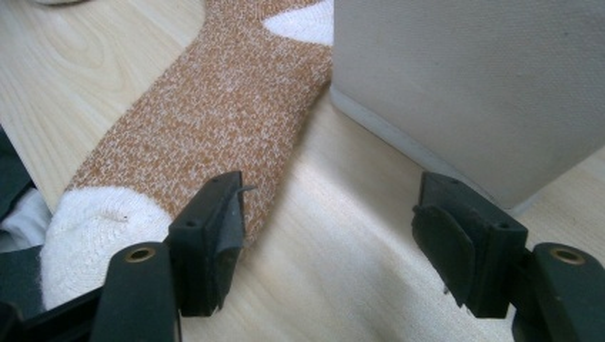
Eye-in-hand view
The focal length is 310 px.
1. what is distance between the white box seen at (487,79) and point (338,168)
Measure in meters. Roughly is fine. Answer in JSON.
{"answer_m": 0.07}
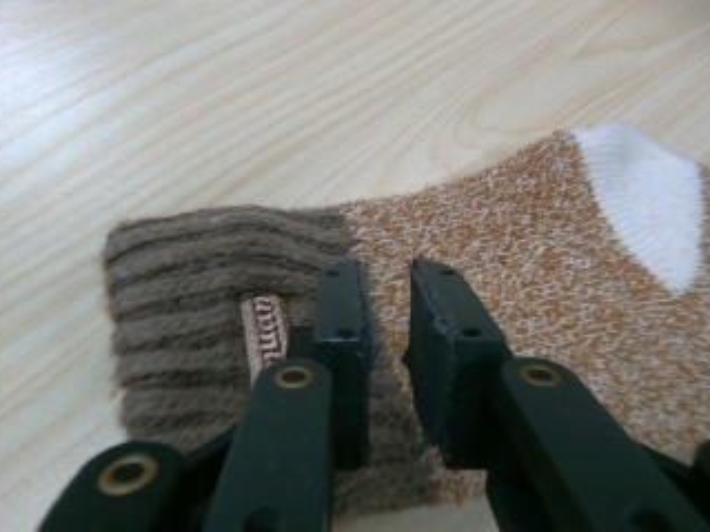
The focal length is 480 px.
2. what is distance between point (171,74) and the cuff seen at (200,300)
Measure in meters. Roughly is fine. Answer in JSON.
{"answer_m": 0.12}
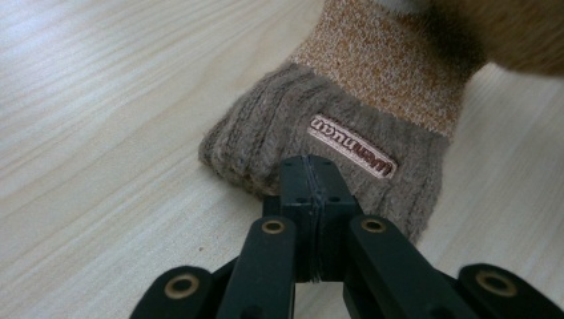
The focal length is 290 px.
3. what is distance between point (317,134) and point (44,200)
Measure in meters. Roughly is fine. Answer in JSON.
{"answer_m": 0.12}
